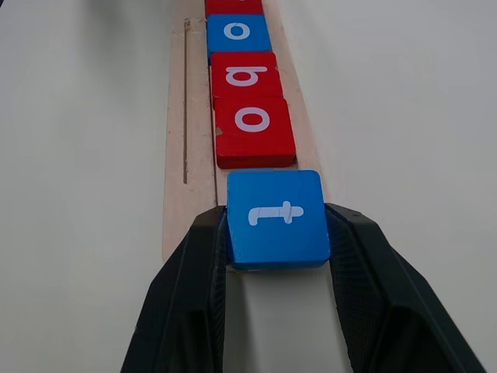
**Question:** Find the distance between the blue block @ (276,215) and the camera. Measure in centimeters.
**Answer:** 9.2 cm

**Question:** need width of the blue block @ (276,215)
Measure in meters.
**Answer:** 0.029 m

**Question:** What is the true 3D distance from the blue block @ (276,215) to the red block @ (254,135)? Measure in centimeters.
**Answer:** 4.1 cm

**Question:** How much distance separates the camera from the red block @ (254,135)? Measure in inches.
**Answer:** 4.7 in

